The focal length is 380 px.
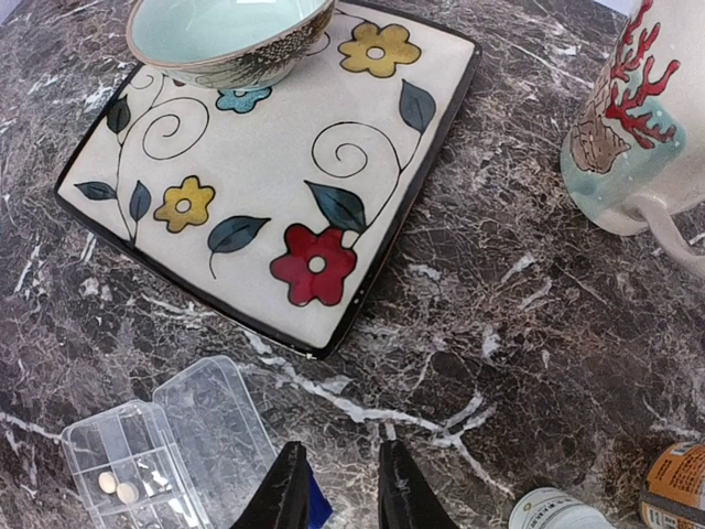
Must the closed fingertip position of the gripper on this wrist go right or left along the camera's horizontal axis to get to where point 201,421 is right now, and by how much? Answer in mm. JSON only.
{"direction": "left", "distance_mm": 70}

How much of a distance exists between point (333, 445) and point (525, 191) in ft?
0.537

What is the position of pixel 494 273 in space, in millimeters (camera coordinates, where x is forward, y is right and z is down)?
(176, 75, 4)

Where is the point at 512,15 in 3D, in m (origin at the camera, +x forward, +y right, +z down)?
(0.226, 0.131, -0.191)

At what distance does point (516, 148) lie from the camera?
19.4 centimetres

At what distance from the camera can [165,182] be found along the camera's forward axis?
19.5 centimetres

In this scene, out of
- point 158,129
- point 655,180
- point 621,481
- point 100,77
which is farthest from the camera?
point 100,77

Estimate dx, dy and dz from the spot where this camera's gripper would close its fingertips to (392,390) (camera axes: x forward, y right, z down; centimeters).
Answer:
(7.2, 2.3, 0.5)

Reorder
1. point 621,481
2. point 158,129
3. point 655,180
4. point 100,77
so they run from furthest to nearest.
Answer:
point 100,77, point 158,129, point 621,481, point 655,180

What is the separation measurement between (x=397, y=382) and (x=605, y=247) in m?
0.137

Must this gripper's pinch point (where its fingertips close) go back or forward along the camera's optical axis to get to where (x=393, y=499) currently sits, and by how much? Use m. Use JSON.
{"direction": "back", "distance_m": 0.028}

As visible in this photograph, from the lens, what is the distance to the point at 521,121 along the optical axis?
19.9 cm

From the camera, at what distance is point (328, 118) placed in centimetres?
19.7

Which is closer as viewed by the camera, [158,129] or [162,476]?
[162,476]

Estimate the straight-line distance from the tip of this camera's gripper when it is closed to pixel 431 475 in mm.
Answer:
85

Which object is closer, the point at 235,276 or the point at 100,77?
the point at 235,276

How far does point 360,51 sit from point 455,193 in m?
0.108

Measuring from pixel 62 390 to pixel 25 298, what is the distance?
7.4 cm

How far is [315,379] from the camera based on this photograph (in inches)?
6.69

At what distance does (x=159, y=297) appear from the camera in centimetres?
18.7

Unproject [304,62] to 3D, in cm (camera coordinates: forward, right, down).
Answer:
(21.1, -2.3, -12.6)

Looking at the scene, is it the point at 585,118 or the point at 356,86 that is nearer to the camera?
the point at 585,118

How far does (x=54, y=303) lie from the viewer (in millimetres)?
192

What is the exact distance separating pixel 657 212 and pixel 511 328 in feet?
0.291

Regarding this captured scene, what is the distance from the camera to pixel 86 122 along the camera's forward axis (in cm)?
23.0

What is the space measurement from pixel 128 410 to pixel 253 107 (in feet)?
0.606

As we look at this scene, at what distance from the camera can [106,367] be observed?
0.178 meters
